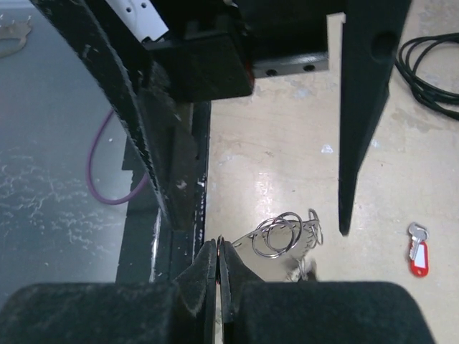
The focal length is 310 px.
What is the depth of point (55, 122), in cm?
51.6
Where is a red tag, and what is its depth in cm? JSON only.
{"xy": [419, 264], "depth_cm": 39.2}
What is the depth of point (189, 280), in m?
0.087
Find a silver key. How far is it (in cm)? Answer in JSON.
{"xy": [417, 229], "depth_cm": 41.1}
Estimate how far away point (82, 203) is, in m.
0.454
